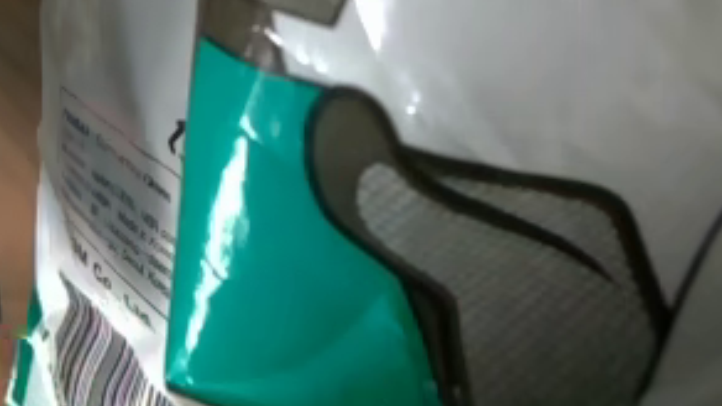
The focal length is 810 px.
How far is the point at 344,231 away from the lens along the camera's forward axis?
2.93 inches

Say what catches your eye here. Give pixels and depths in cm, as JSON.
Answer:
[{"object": "barcode", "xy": [110, 384], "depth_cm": 13.2}]

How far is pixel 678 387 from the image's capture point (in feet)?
0.219

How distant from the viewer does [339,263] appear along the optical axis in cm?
7.5

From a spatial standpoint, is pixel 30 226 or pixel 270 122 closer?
pixel 270 122

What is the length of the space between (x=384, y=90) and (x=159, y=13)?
41 mm

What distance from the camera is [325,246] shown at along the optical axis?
0.248 ft

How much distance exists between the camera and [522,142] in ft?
0.214

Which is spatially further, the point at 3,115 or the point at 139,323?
the point at 3,115

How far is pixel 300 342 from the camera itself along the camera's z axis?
78 mm

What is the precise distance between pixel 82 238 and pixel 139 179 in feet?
0.073

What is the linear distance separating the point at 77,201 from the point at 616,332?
0.087 metres

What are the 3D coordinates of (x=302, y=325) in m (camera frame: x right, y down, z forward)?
(-0.006, 0.011, 0.078)

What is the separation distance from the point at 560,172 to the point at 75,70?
79mm

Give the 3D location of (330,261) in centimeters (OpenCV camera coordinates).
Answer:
(-0.3, 0.5, 7.6)

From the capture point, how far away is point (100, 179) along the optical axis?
11.8cm

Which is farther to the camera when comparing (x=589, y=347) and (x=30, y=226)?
(x=30, y=226)

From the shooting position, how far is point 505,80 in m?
0.065
